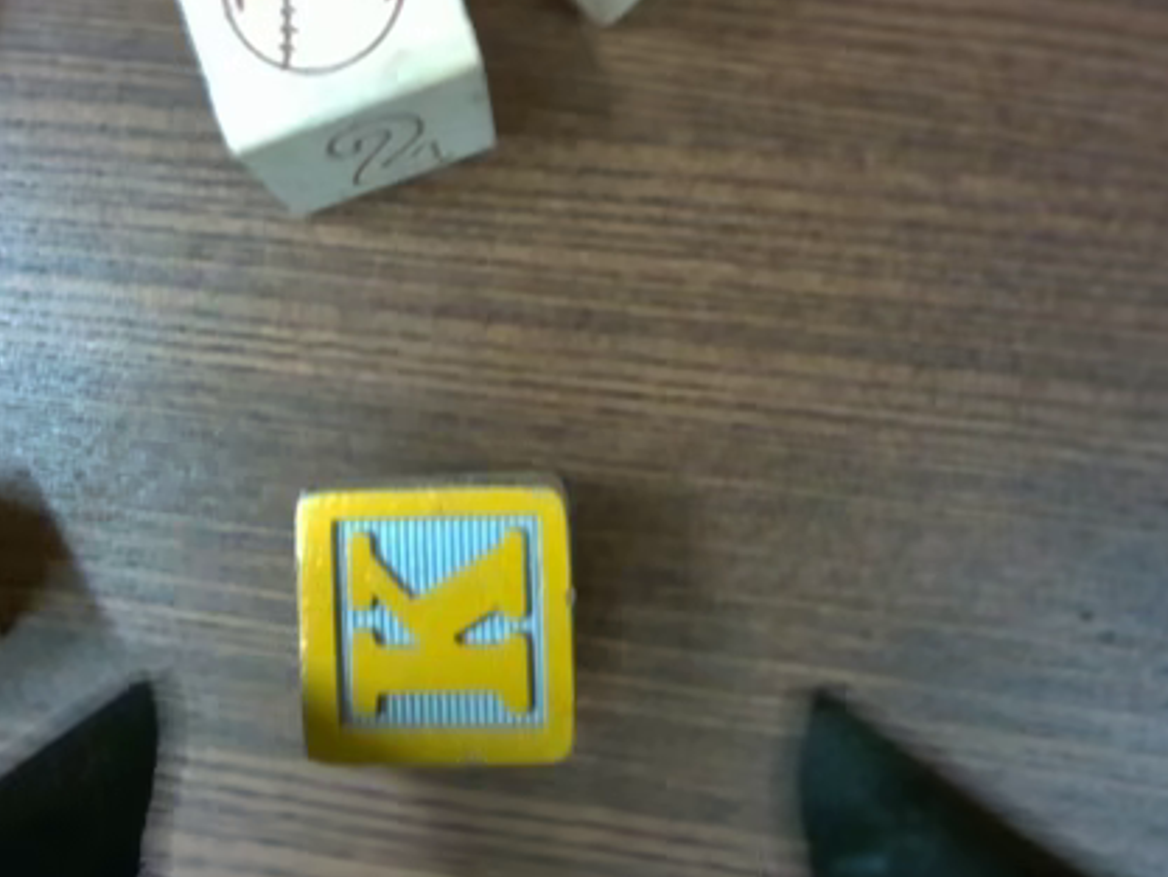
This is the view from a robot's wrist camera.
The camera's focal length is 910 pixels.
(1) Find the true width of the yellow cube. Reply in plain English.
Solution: Looks like 2.9 cm.
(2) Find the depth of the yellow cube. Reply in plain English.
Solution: About 9.7 cm.
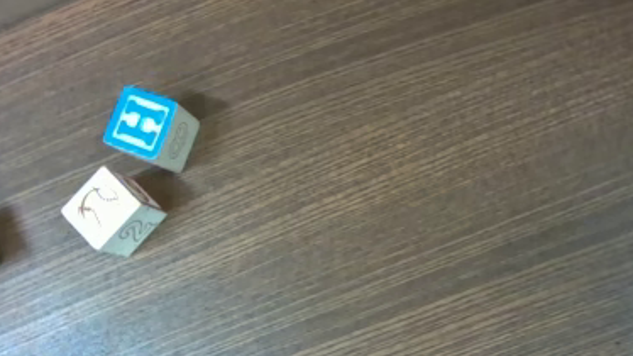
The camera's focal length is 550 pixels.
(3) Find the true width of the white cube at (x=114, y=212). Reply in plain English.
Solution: Looks like 3.8 cm.
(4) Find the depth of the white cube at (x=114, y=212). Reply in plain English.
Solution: About 25.9 cm.
